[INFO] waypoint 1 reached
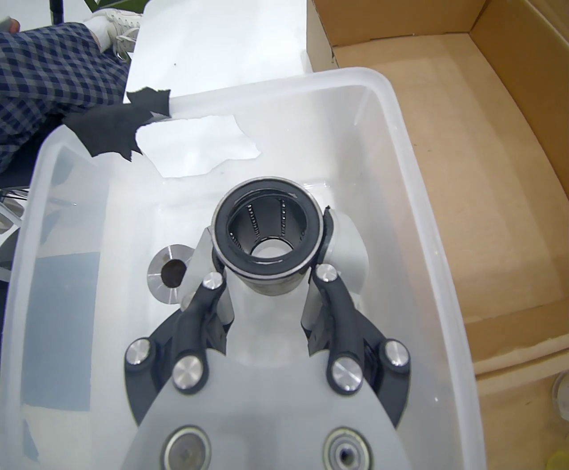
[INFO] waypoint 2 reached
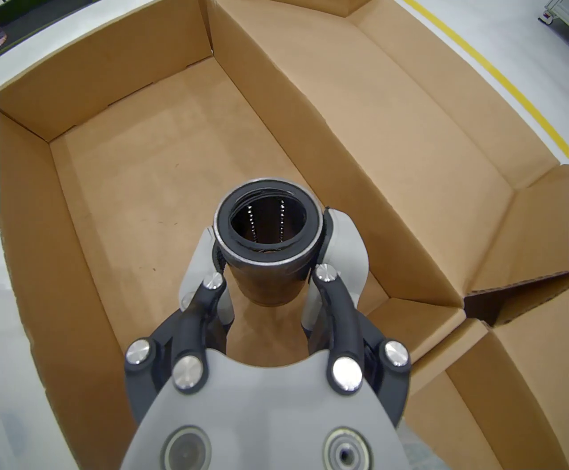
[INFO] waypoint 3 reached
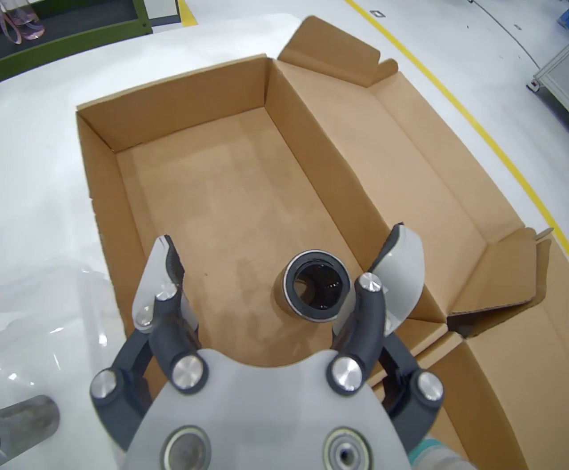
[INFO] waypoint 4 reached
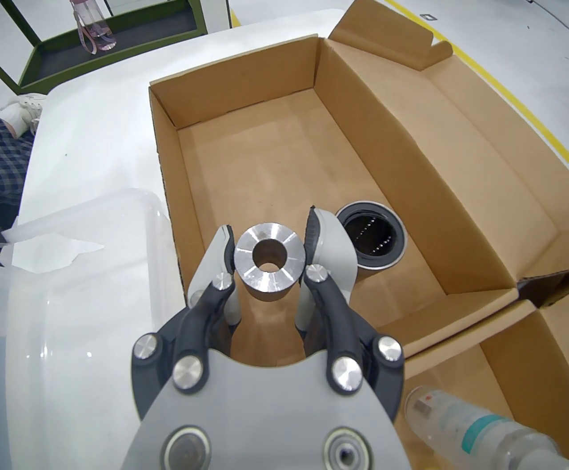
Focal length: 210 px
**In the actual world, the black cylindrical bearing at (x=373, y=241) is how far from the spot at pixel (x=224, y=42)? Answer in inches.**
17 inches.

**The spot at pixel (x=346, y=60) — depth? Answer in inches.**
9 inches.

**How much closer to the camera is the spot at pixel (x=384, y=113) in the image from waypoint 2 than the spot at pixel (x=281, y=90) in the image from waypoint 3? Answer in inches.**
3 inches.

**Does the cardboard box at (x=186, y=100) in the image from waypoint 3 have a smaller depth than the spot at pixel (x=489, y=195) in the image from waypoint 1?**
No.

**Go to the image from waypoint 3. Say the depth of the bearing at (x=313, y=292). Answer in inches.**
8 inches.

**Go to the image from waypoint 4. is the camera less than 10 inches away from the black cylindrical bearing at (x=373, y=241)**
Yes.

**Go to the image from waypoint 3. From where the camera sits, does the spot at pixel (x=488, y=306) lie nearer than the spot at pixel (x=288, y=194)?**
Yes.

